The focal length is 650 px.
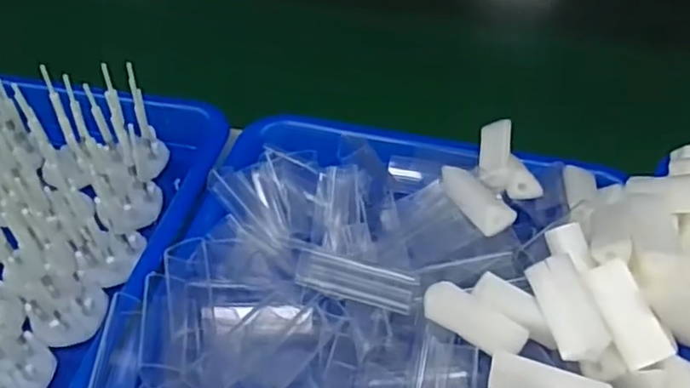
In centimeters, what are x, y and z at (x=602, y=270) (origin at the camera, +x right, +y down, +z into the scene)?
(11.4, 3.4, 28.9)

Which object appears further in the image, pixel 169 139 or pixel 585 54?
pixel 585 54

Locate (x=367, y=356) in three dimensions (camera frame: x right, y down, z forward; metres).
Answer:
(0.010, 0.075, 0.300)

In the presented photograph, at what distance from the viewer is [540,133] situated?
5.677 ft

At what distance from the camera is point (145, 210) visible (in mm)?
395

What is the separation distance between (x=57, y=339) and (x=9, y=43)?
69.84 inches

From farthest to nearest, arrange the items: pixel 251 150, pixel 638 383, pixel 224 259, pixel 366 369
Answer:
pixel 251 150
pixel 224 259
pixel 366 369
pixel 638 383

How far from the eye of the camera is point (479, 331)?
27.8cm

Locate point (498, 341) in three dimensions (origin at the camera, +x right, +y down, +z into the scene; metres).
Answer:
(0.066, 0.063, 0.279)

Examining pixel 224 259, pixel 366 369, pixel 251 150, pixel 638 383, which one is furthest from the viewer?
pixel 251 150

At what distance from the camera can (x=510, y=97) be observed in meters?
1.782

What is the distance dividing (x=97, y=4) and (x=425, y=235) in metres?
1.927

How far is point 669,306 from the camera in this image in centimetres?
27.8

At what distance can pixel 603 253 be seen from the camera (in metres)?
0.295

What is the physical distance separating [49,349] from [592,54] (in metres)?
1.765

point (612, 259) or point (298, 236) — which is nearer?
point (612, 259)

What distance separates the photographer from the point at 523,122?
174.6cm

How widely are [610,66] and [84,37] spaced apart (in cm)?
152.4

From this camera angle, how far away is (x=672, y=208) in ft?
0.984

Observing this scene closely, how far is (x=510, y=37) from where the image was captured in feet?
6.457

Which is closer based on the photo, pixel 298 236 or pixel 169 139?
pixel 298 236

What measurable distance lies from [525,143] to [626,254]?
1475mm

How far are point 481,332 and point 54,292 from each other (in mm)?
224
